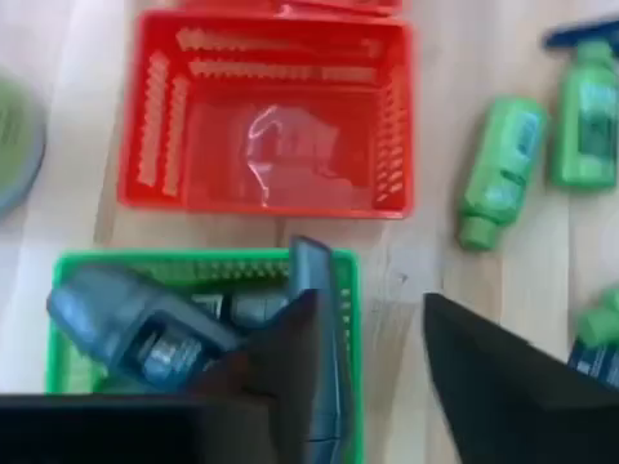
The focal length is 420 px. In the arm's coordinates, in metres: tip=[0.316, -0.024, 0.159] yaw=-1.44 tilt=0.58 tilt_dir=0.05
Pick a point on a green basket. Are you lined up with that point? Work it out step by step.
Green basket: pixel (350, 276)
Going straight down, the gripper lands at: (345, 320)
Gap right in the image ≈ 0.003 m
Gap up in the image ≈ 0.022 m
Image right, in the arm's axes = (cos(yaw), sin(yaw)) = (cos(-1.44), sin(-1.44)) = (0.130, -0.991)
Image up, in the arm's axes = (-sin(yaw), cos(yaw)) = (0.991, 0.130)
Move = gap right · image right + gap up · image up = 0.003 · (0.130, -0.991) + 0.022 · (0.991, 0.130) = (0.022, 0.000) m
Goal = tip + move = (0.316, -0.024) + (0.022, 0.000) = (0.338, -0.024) m
Length of the move = √(0.022² + 0.000²) = 0.022 m
Lined up (within 0.02 m)? 0.022 ≥ 0.02, so no
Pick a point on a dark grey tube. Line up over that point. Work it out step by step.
Dark grey tube: pixel (130, 328)
Going straight down, the gripper lands at: (345, 320)
Gap right in the image ≈ -0.098 m
Gap up in the image ≈ -0.004 m
Image right, in the arm's axes = (cos(yaw), sin(yaw)) = (cos(-1.44), sin(-1.44)) = (0.130, -0.991)
Image up, in the arm's axes = (-sin(yaw), cos(yaw)) = (0.991, 0.130)
Move = gap right · image right + gap up · image up = -0.098 · (0.130, -0.991) + (-0.004) · (0.991, 0.130) = (-0.017, 0.097) m
Goal = tip + move = (0.316, -0.024) + (-0.017, 0.097) = (0.299, 0.073) m
Length of the move = √((-0.017)² + 0.097²) = 0.098 m
Lined up to begin with (within 0.02 m)? 0.098 ≥ 0.02, so no
